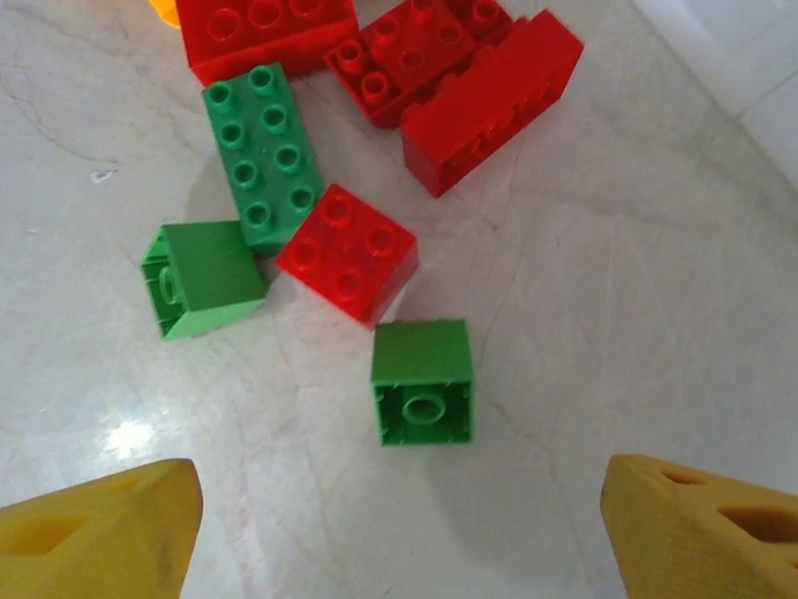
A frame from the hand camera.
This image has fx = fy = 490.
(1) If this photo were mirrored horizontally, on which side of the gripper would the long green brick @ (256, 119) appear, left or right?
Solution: right
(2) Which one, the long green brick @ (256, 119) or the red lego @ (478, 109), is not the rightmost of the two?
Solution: the long green brick
